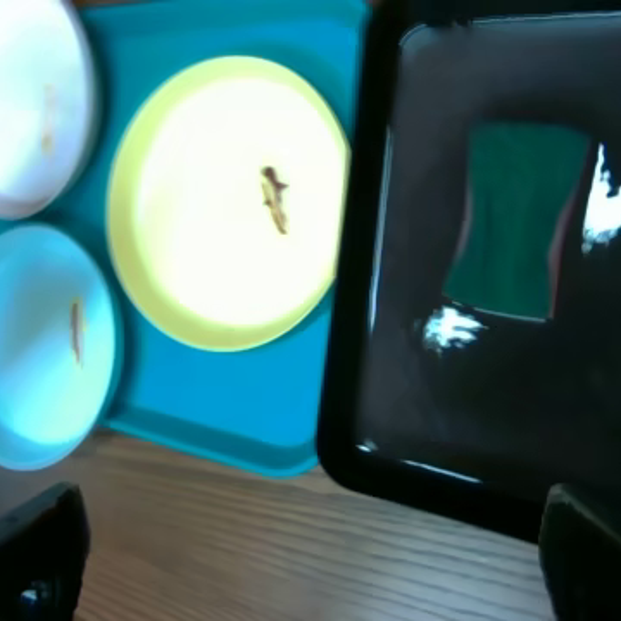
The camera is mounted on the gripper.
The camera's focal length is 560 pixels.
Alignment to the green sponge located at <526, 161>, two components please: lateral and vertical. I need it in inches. The in-plane displacement between the gripper axis and the green sponge located at <526, 161> amounts to 4.1 inches right and 0.9 inches up.
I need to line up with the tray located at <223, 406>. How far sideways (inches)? To line the gripper up with the tray located at <223, 406>, it needs to move 2.5 inches left.
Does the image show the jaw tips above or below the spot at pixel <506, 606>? In the image, the jaw tips are above the spot at pixel <506, 606>.
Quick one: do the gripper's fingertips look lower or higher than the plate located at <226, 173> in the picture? The gripper's fingertips are lower in the picture.
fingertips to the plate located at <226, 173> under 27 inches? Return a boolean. true
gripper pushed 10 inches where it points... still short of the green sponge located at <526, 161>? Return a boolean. false
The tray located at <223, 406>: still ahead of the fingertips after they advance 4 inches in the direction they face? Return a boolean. true
